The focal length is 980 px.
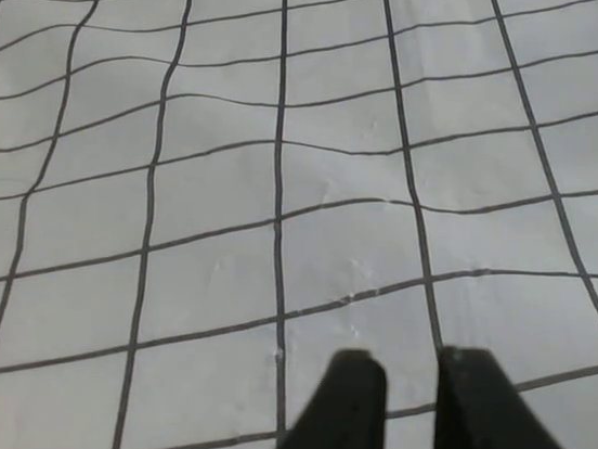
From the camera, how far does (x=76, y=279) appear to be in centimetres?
32.8

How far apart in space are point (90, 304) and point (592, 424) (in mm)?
159

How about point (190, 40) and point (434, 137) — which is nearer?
point (434, 137)

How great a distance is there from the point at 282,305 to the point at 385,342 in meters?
0.036

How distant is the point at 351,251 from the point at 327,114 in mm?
76

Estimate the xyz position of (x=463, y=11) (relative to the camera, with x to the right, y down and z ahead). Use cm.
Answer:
(6.9, -8.9, 40.2)

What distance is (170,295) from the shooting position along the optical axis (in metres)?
0.313

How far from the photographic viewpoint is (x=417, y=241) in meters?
0.307

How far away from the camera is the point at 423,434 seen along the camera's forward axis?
256 mm

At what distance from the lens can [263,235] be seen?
32.3cm

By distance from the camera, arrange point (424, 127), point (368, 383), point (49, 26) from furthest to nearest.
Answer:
1. point (49, 26)
2. point (424, 127)
3. point (368, 383)

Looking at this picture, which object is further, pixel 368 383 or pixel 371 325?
pixel 371 325

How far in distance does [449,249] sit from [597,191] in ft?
0.173

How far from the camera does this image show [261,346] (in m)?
0.290

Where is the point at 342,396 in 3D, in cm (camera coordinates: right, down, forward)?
(0.5, 1.8, 10.1)

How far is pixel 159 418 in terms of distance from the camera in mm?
280

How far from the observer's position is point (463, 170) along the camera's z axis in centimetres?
32.8

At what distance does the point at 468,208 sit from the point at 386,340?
0.058m

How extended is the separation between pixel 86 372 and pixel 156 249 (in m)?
0.050

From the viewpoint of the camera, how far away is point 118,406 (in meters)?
0.286

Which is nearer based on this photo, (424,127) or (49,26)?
(424,127)

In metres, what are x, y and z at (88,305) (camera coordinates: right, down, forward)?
(-0.066, 0.025, 0.318)

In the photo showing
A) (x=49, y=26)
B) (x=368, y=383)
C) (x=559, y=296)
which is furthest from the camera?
(x=49, y=26)
